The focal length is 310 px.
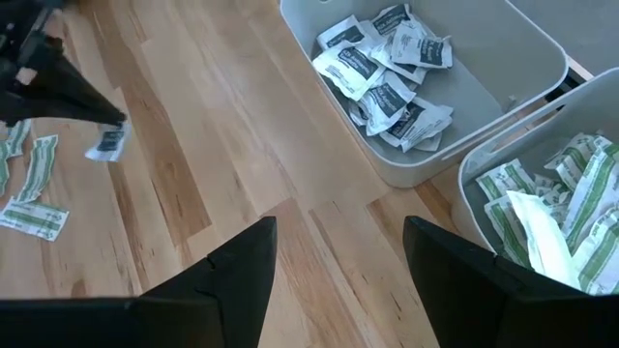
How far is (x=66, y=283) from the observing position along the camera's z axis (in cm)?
31.7

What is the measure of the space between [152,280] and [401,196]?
9.73 inches

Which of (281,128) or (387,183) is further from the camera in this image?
(281,128)

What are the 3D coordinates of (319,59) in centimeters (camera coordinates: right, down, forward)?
(0.4, -10.5, 28.6)

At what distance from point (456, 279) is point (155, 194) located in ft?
1.069

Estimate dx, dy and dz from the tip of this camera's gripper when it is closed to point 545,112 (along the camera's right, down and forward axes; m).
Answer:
(0.131, -0.056, 0.082)

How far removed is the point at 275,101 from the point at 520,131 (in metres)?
0.227

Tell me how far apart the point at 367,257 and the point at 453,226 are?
7.5cm

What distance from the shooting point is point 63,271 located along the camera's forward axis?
0.322 m

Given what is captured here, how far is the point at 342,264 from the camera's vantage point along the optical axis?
10.49 inches

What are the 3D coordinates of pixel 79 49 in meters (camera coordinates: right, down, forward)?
(-0.329, -0.173, 0.434)

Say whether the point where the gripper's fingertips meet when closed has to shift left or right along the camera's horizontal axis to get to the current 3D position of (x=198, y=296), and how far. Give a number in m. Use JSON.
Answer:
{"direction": "left", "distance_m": 0.032}

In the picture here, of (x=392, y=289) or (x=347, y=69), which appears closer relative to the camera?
(x=392, y=289)

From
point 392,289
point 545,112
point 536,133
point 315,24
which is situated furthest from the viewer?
point 315,24

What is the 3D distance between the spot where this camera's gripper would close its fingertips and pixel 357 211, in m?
0.172

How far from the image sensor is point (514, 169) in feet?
0.757

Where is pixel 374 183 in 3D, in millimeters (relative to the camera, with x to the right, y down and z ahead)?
(54, 8, 284)

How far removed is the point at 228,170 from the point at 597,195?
294 millimetres

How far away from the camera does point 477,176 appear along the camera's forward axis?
241mm

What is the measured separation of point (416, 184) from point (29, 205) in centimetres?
42.7

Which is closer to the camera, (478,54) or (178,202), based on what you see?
(478,54)

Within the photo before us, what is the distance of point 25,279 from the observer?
328mm

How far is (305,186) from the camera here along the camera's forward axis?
29.7 cm

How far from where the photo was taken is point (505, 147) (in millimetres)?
216

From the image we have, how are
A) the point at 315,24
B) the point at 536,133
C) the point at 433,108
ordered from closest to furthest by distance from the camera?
the point at 536,133 → the point at 433,108 → the point at 315,24

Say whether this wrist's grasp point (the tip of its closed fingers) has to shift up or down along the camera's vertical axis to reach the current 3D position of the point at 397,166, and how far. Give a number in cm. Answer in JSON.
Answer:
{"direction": "up", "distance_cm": 2.3}

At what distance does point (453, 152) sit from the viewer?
21.0cm
